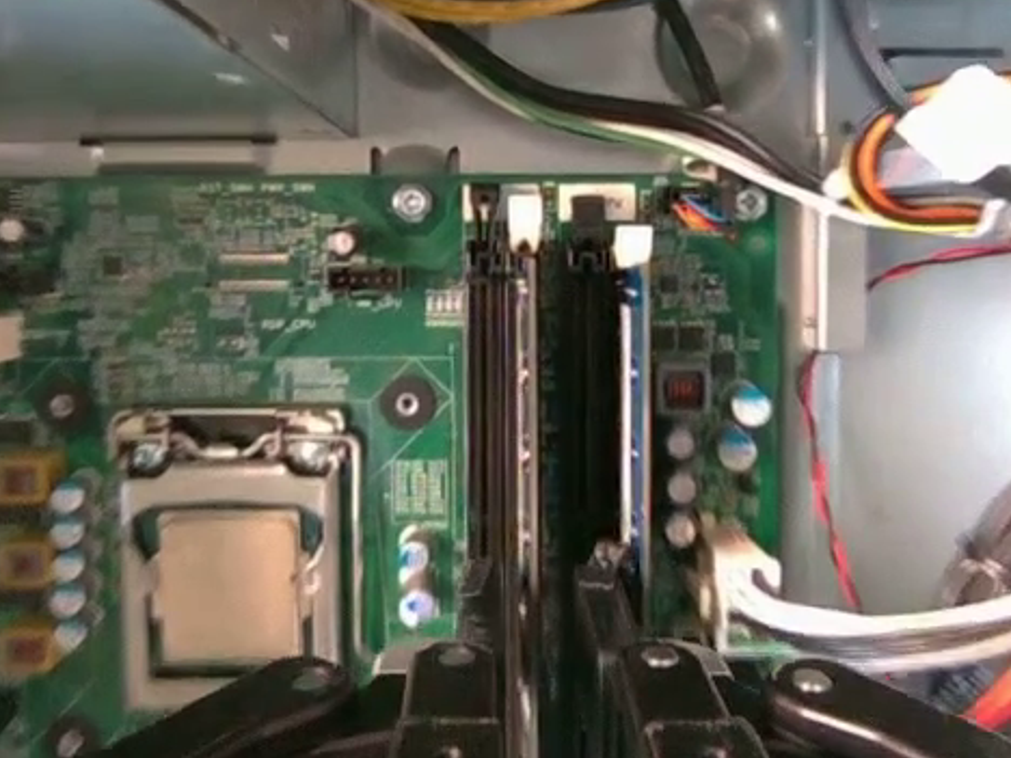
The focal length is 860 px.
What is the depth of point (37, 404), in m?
0.186
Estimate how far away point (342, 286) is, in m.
0.184
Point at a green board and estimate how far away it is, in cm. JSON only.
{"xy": [234, 314], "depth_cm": 18.6}
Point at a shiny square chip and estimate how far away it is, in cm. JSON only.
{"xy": [221, 571], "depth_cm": 18.2}
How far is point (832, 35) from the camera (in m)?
0.192
